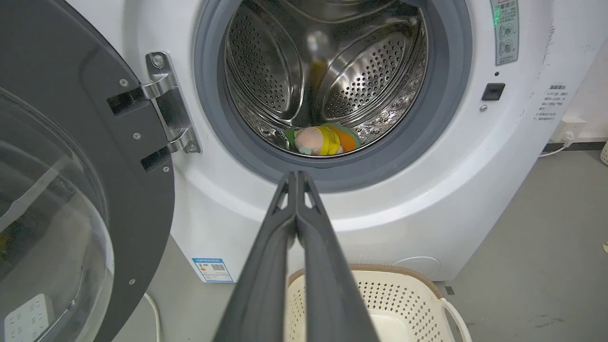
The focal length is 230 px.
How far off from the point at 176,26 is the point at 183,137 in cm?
13.5

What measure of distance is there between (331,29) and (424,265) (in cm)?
60.4

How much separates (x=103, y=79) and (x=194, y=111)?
0.361 ft

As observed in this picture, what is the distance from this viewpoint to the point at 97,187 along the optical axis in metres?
0.24

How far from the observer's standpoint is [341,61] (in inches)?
25.34

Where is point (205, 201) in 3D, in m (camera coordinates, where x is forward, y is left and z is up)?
(0.393, 0.160, -0.062)

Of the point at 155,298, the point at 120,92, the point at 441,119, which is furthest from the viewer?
the point at 155,298

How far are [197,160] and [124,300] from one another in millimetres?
209

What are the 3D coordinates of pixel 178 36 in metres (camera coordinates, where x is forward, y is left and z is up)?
(0.262, 0.139, 0.147)

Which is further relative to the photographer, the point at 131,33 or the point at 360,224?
the point at 360,224

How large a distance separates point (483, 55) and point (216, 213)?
1.463ft

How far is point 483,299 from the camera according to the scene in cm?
52.1

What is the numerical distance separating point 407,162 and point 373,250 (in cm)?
20.5

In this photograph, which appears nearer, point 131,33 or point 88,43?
point 88,43

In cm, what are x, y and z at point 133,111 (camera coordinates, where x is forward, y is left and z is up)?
(24.9, 18.0, 5.8)

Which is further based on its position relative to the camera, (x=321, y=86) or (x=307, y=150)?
(x=321, y=86)

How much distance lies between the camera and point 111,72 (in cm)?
22.2

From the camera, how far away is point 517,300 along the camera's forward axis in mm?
510

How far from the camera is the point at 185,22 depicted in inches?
9.96

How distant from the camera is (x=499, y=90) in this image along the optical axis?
0.923ft

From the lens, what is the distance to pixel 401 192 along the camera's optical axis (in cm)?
39.0

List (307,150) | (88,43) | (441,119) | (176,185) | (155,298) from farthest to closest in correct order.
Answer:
(155,298) → (307,150) → (176,185) → (441,119) → (88,43)

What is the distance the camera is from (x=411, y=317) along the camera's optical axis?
47.3 cm
